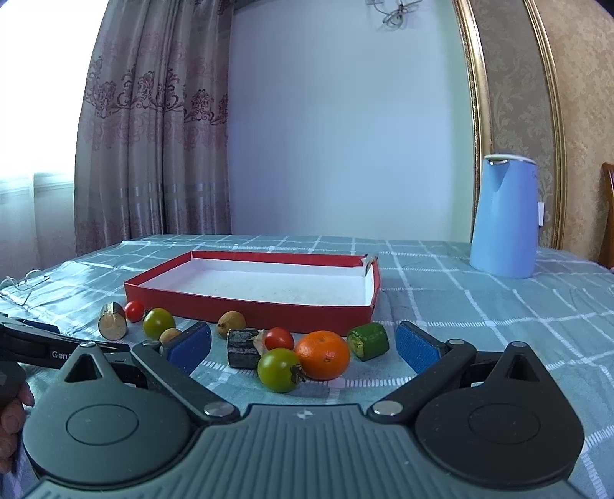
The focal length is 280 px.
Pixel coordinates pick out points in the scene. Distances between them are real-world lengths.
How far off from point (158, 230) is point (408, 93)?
47.95 inches

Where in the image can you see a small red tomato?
(279, 338)

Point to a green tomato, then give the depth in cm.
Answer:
(279,370), 19.5 cm

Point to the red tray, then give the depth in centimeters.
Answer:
[246, 307], 28.9 centimeters

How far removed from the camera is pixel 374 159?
1.16 meters

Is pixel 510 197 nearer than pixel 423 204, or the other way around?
pixel 510 197

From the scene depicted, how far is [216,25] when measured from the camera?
1.19 metres

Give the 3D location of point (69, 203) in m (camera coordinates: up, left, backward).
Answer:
(0.207, 0.927, -0.846)

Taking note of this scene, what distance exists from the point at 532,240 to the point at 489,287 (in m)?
0.16

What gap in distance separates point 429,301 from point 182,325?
313mm

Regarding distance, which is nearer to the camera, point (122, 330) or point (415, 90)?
point (122, 330)

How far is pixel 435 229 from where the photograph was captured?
1108 millimetres

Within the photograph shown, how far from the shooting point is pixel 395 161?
3.693ft

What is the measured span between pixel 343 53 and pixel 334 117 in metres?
0.34

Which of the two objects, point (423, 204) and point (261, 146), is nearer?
point (423, 204)

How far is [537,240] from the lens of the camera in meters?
0.43

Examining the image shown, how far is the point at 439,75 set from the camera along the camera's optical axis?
94.5 centimetres

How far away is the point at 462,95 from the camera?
0.92 m

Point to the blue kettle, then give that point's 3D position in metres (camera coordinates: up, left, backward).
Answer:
(503, 219), at (0.067, -0.369, -0.436)

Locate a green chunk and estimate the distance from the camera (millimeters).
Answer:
(369, 341), 235 millimeters

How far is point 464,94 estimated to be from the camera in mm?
918

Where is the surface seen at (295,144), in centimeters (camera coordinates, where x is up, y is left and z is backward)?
(52.9, 3.9, -130.2)
